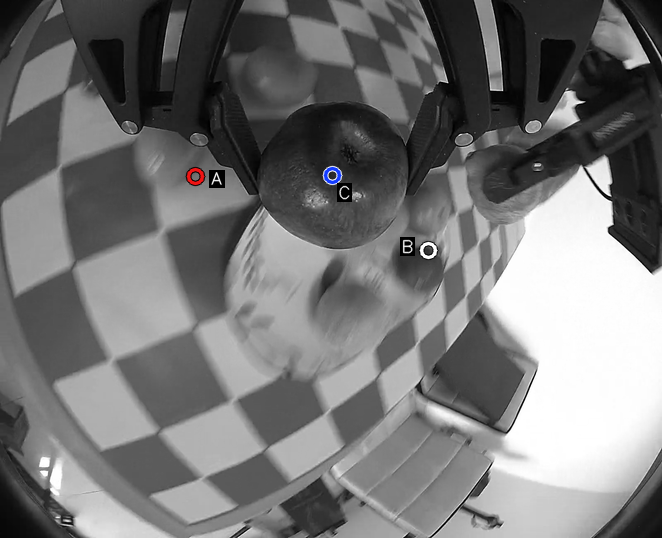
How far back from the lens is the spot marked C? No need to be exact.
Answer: 8cm
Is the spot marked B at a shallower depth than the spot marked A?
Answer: No
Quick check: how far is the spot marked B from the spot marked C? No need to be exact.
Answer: 20cm
